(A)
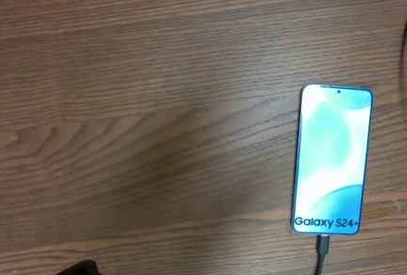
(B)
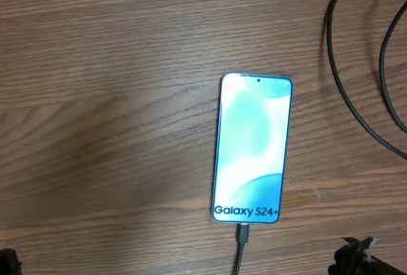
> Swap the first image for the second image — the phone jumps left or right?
Left
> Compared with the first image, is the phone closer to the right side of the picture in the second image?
No
